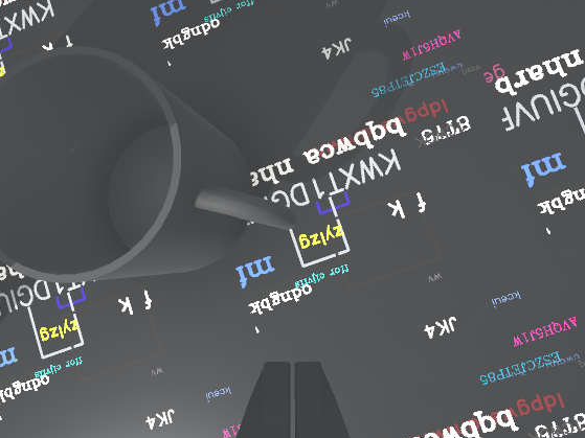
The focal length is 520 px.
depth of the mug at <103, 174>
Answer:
0.301 meters
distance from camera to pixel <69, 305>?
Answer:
0.314 meters
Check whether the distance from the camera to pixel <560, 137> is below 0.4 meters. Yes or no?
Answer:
Yes
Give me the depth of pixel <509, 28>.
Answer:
0.283 meters
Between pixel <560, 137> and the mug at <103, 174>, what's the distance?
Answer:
0.252 meters
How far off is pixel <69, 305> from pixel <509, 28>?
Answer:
0.296 meters
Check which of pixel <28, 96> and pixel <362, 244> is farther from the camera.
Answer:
Pixel <362, 244>
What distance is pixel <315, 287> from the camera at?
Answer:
0.291 meters
